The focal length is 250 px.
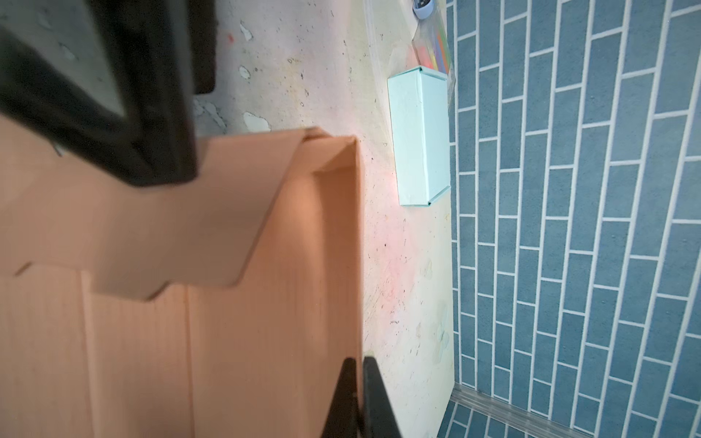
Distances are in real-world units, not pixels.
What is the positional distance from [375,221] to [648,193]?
479mm

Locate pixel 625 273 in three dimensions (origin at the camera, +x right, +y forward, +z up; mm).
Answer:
(495, 453, -75)

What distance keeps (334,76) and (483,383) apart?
2.612 ft

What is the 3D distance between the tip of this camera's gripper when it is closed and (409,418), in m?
0.428

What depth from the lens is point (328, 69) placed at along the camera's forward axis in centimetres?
21.9

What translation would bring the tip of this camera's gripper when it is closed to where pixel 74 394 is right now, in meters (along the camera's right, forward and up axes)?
(-0.121, 0.012, -0.016)

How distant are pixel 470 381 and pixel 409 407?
0.390 m

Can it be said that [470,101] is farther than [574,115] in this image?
Yes

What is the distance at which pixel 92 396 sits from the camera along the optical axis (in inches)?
4.34

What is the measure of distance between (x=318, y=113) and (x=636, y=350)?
70.2 cm

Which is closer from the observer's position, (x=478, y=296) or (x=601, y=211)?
(x=601, y=211)

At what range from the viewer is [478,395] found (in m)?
0.695

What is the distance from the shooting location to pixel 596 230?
1.510 ft

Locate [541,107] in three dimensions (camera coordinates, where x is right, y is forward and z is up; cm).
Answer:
(34.4, 45.9, 21.3)

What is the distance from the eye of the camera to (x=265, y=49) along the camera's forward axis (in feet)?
0.552

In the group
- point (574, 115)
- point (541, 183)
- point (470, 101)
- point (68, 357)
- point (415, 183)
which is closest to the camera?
point (68, 357)

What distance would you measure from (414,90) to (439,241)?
30.4 cm

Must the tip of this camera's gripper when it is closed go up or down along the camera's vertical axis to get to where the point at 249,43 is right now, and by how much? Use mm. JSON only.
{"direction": "up", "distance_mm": 162}

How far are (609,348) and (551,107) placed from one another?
0.461 m

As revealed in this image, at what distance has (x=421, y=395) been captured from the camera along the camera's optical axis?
0.470 metres

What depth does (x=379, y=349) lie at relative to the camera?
0.322 metres

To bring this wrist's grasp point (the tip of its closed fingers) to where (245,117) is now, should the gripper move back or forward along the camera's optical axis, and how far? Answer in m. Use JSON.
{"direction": "forward", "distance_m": 0.065}

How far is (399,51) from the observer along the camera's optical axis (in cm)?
32.7

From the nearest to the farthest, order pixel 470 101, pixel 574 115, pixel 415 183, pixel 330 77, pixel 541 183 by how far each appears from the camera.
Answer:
1. pixel 330 77
2. pixel 415 183
3. pixel 574 115
4. pixel 541 183
5. pixel 470 101

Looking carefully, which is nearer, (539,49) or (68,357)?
(68,357)

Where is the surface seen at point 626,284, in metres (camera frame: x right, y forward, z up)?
(0.500, 0.457, -0.095)

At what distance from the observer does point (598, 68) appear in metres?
0.407
